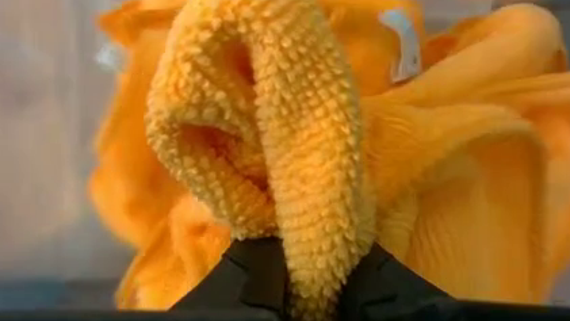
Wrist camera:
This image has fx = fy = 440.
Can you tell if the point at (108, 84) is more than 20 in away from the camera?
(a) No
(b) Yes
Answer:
a
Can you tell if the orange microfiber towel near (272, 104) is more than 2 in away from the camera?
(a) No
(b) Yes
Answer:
b
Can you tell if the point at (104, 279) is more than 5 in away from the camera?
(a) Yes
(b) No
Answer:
a
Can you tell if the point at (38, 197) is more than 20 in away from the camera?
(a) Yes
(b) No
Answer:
b
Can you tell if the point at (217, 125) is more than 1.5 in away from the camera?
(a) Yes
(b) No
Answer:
a
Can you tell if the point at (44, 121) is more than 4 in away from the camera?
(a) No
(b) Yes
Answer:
b
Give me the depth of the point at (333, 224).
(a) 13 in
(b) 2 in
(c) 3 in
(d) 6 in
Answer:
c
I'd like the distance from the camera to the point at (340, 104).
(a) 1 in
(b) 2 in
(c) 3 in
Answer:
c
